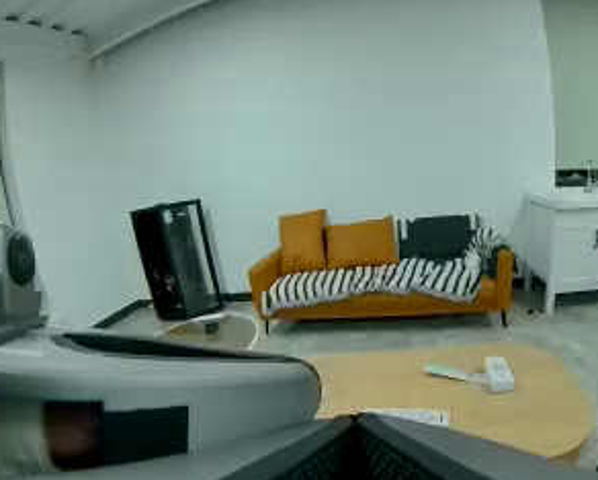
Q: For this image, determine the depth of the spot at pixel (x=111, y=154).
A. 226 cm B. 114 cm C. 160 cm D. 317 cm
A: D
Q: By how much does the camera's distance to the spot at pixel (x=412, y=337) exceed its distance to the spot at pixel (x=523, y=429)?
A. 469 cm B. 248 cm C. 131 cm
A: C
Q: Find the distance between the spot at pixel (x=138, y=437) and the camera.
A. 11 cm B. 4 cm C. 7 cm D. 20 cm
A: C
